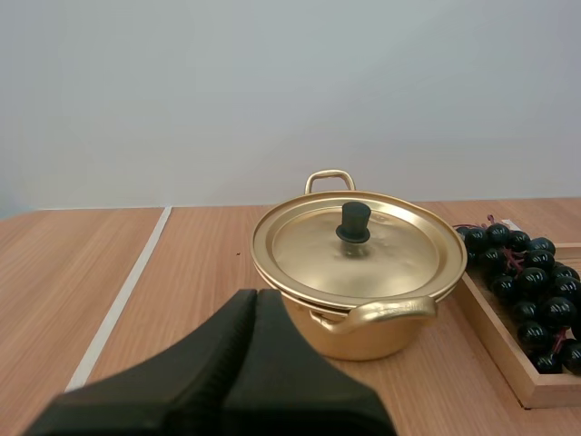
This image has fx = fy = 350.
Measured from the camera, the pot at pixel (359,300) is 0.217 meters away.
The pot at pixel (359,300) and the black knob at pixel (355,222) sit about 0.072 meters from each other.
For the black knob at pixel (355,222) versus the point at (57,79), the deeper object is the point at (57,79).
